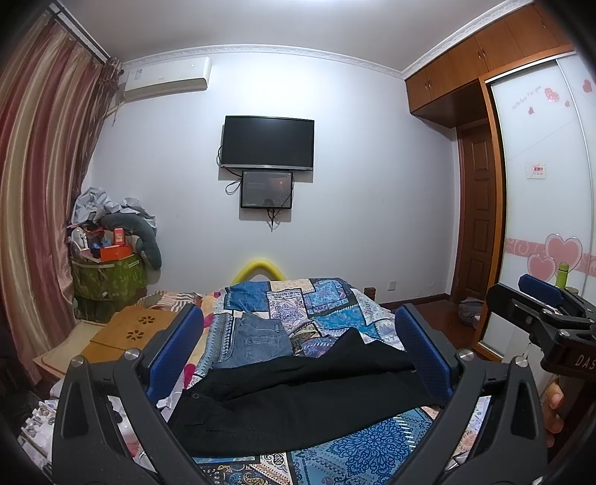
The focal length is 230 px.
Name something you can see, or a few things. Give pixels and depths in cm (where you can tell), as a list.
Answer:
- patchwork cover [320, 302]: 101.8 cm
- wardrobe [540, 209]
- wooden lap table [130, 332]: 65.8 cm
- loaded green bin [108, 276]: 117.2 cm

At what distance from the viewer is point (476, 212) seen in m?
1.854

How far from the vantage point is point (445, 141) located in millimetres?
2062

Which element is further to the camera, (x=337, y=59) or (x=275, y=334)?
(x=337, y=59)

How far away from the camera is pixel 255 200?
170.7 centimetres

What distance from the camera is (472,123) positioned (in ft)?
5.525

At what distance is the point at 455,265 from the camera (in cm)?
218.7

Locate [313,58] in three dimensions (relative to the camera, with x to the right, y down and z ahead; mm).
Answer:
(133, -1746, 1685)

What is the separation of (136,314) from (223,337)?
0.462 meters

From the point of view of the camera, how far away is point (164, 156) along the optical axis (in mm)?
1579

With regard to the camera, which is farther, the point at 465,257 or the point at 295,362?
the point at 465,257

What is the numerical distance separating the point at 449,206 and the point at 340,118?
5.052ft

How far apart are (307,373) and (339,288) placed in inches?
26.26

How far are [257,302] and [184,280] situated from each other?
108.4 cm

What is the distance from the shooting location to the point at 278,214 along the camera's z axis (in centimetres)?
182.7

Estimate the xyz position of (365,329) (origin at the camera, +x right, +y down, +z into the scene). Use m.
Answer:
(0.259, 0.344, 0.818)

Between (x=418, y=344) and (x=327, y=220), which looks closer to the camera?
(x=418, y=344)

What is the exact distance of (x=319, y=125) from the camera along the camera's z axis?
178.6cm
